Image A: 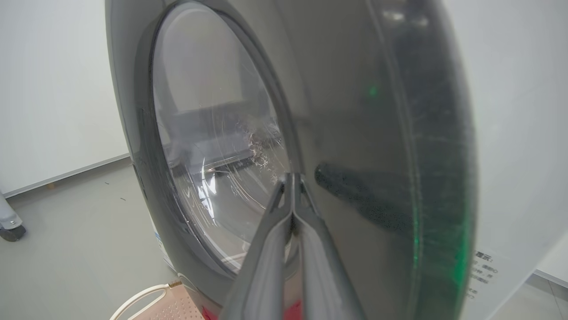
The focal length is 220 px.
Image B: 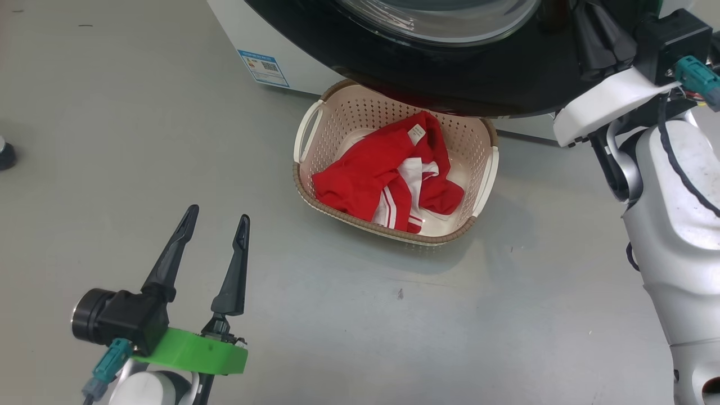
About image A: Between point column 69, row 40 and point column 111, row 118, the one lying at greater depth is point column 111, row 118.
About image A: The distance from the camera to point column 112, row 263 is 61 cm.
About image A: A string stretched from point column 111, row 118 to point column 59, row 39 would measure 30 cm.
